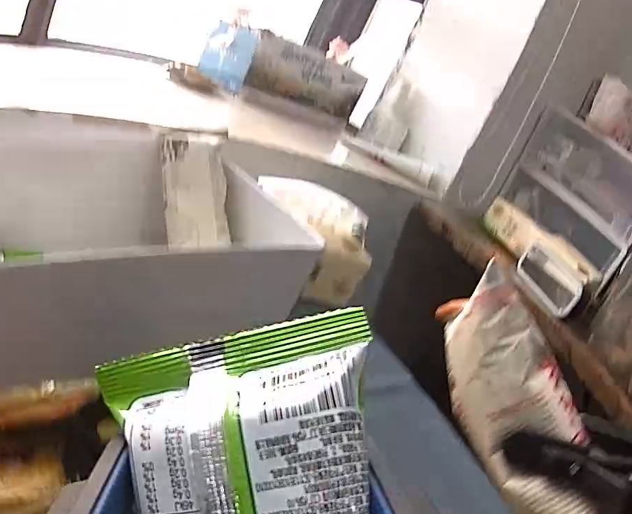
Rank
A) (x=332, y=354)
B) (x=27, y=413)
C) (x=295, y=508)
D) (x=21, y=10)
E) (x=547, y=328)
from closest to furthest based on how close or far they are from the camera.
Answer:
(x=295, y=508), (x=332, y=354), (x=27, y=413), (x=547, y=328), (x=21, y=10)

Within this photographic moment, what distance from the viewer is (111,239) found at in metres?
0.426

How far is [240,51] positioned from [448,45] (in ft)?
1.461

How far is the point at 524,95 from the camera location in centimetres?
77.2

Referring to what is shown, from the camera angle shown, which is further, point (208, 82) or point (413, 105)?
point (413, 105)

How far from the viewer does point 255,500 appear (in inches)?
3.36

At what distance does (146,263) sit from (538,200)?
926mm

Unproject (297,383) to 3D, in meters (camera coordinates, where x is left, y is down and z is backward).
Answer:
(0.004, 0.030, -0.100)

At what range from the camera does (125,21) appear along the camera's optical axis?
2.685 feet

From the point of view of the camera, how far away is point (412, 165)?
85.3 cm

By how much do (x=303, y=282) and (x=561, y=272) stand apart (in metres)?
0.507

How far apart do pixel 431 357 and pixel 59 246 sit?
120.4 centimetres

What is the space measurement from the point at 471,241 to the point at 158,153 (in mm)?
538

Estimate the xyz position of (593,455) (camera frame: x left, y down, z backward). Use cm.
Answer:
(-14.0, 8.5, -16.0)

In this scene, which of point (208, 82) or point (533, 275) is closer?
point (533, 275)

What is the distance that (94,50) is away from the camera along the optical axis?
793 millimetres

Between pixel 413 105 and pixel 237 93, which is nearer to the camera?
pixel 237 93

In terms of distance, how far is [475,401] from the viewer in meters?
0.194

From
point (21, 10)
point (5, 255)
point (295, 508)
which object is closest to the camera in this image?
point (295, 508)

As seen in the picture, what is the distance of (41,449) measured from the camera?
0.178 m

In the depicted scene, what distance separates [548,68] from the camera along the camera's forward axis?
0.745 meters

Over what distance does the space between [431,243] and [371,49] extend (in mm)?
553

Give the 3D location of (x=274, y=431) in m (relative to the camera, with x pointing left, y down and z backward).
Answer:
(0.009, 0.040, -0.093)
